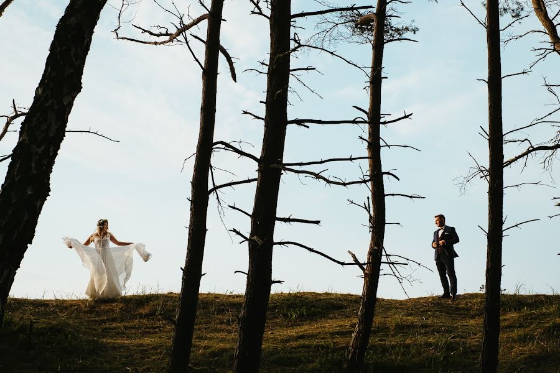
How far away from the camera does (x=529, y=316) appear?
1252cm

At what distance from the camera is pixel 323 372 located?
30.5 feet

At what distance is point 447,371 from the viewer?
9.54 m

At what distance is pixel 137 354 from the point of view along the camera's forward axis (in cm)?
1020

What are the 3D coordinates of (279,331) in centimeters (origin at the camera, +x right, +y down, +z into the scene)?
(-2, 305, 1195)

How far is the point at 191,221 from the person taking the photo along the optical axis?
28.6 ft

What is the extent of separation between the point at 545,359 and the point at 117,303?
9454 mm

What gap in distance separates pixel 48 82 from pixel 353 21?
6.01 metres

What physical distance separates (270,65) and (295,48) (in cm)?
45

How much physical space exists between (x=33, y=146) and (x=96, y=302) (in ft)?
29.0

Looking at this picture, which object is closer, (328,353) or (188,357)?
(188,357)

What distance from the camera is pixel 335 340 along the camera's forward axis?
1070 centimetres

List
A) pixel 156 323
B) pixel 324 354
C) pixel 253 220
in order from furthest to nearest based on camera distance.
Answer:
pixel 156 323
pixel 324 354
pixel 253 220

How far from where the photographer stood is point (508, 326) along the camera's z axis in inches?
471

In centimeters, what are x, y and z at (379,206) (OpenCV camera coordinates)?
(167, 34, 953)

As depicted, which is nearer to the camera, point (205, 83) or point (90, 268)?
point (205, 83)

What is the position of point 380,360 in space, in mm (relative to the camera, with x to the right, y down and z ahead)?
(1711, 2962, 9656)

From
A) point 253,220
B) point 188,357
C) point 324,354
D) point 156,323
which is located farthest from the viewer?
point 156,323

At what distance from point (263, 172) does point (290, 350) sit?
16.9ft

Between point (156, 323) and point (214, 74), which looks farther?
point (156, 323)

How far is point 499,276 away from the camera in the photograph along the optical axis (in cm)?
914

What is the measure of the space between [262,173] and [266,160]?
0.51 feet

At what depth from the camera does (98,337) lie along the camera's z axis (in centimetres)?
1134
